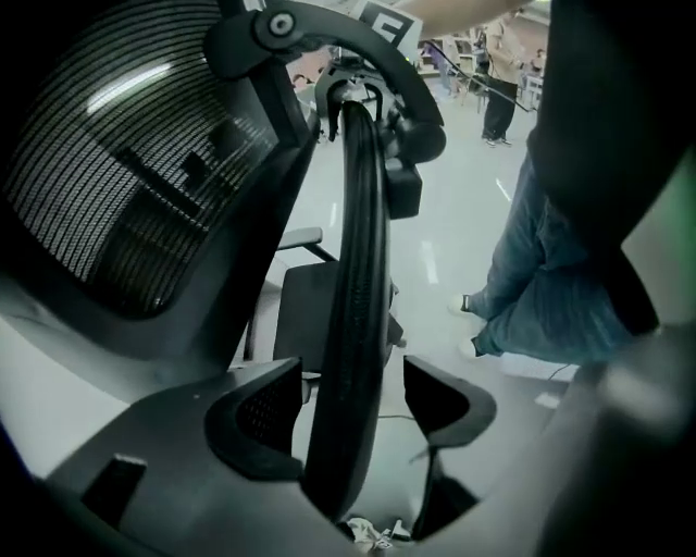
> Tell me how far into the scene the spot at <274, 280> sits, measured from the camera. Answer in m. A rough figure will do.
1.3 m.
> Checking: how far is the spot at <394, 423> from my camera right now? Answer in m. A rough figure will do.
0.6 m.
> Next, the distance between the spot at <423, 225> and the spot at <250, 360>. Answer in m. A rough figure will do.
1.9 m.
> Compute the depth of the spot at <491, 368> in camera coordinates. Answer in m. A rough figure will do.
0.7 m.
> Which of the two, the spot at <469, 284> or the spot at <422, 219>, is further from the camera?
The spot at <422, 219>.
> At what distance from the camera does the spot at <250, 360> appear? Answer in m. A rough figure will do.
1.2 m.
